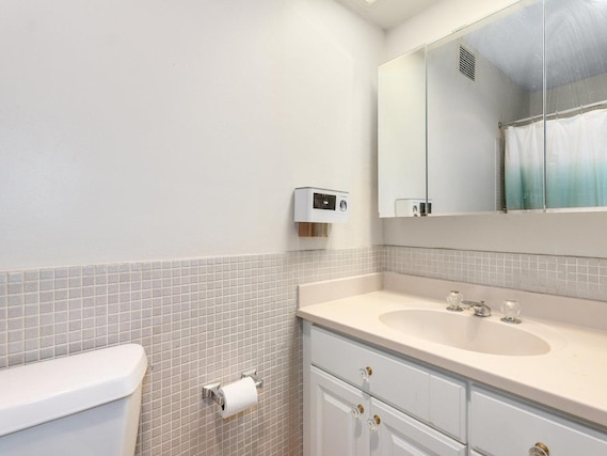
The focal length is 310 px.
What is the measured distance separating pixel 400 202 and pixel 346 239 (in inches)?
13.1

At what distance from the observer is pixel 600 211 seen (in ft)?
3.17

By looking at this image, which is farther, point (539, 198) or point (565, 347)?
point (539, 198)

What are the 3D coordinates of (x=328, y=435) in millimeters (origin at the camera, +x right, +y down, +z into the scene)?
(98, 807, 1192)

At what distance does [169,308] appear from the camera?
103 cm

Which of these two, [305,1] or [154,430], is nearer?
[154,430]

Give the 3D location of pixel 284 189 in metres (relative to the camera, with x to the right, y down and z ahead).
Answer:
(-0.08, -0.16, 1.30)

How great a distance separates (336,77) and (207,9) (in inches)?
24.8

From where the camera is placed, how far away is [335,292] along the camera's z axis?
1.46 meters

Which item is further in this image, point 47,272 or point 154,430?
point 154,430

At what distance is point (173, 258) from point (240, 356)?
1.50 ft

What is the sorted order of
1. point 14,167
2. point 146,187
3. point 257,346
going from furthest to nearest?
point 257,346, point 146,187, point 14,167

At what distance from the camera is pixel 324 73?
143 centimetres

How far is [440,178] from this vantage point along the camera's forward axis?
1391 millimetres

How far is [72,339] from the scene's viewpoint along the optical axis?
88 cm

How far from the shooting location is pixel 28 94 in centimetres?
83

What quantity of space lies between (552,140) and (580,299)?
0.58 metres

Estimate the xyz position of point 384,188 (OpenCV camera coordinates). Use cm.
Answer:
(43, -21, 158)

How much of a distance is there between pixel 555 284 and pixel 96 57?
1707 mm

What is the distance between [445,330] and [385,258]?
0.54 metres

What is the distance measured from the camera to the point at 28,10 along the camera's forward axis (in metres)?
0.83

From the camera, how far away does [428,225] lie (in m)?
1.53

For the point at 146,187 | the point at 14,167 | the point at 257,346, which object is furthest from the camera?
the point at 257,346
